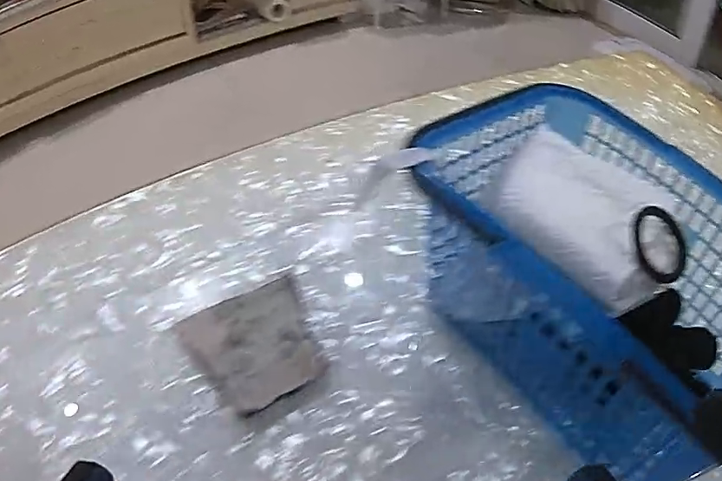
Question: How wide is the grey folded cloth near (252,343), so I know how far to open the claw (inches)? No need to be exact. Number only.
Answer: 3

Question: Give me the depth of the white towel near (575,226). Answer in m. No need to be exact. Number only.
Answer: 0.29

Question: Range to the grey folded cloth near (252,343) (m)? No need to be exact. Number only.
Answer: 0.37

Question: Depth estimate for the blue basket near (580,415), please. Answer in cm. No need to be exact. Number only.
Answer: 28

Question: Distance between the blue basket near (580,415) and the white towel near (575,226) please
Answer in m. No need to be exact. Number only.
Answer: 0.11

